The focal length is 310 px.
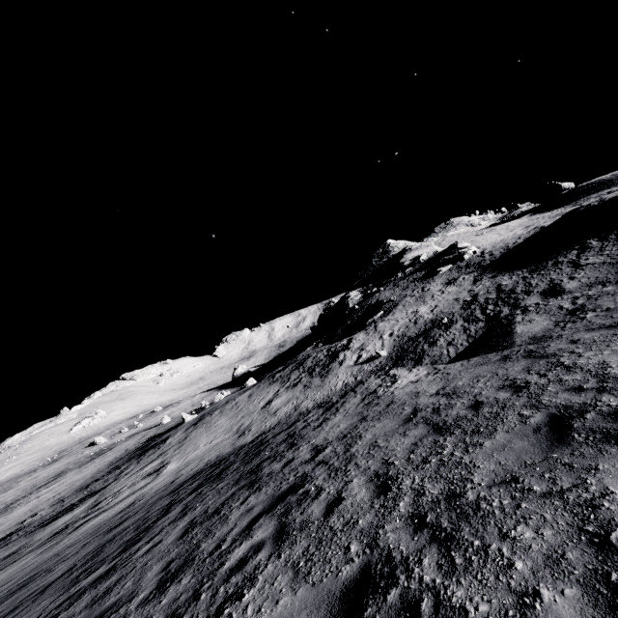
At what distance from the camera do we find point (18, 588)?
10.5m

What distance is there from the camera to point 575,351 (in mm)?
8031

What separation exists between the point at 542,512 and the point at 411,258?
56645 mm

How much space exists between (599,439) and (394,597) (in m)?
3.49

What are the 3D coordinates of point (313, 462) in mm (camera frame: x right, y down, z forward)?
(124, 4377, 8836)

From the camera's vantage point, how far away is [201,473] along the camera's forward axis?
14664 millimetres

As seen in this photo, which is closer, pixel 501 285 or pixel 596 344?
pixel 596 344

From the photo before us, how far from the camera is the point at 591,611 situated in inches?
96.8

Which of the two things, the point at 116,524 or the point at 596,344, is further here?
the point at 116,524

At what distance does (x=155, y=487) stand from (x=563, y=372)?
18.6 meters

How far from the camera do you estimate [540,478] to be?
4.12m

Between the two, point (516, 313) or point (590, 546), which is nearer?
point (590, 546)

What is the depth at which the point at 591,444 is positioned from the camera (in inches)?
169

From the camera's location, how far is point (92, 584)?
25.5 feet

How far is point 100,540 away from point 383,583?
504 inches

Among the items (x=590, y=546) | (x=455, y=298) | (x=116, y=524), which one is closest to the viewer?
(x=590, y=546)

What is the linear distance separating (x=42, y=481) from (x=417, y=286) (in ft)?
181

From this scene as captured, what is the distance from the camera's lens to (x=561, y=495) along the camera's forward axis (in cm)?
369

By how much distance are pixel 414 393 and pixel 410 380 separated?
3087mm

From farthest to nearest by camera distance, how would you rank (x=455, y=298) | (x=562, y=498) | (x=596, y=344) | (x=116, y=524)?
(x=455, y=298) → (x=116, y=524) → (x=596, y=344) → (x=562, y=498)

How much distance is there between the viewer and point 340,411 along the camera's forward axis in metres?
13.6

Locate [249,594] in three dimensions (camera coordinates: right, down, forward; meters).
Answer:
(-0.88, 4.21, 4.56)

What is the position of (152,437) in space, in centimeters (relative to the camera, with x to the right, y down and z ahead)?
(-1915, 1574, 3772)
